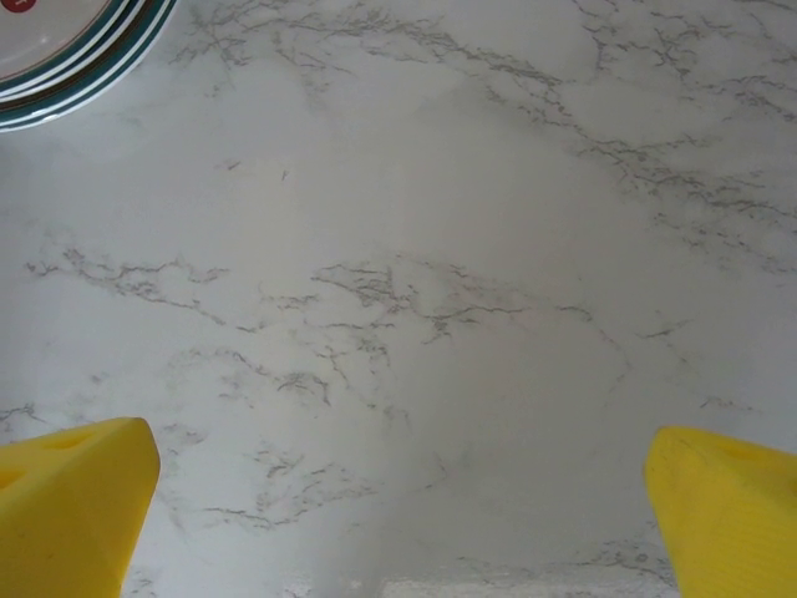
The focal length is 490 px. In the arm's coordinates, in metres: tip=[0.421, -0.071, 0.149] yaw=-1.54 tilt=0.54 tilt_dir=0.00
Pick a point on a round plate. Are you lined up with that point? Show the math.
Round plate: at (126, 55)
Spot straight below the gripper: (397, 366)
Error right in the picture ≈ -0.116 m
Error up in the picture ≈ 0.133 m
Picture right, in the arm's axes = (cos(yaw), sin(yaw)) = (cos(-1.54), sin(-1.54)) = (0.031, -1.000)
Picture up, in the arm's axes = (-sin(yaw), cos(yaw)) = (1.000, 0.031)
Move = error right × picture right + error up × picture up = -0.116 × (0.031, -1.000) + 0.133 × (1.000, 0.031) = (0.129, 0.120) m
Target = tip + move = (0.421, -0.071) + (0.129, 0.120) = (0.550, 0.049) m
Length of the move = √(0.129² + 0.120²) = 0.176 m
Lined up (within 0.02 m)? 0.176 ≥ 0.02, so no
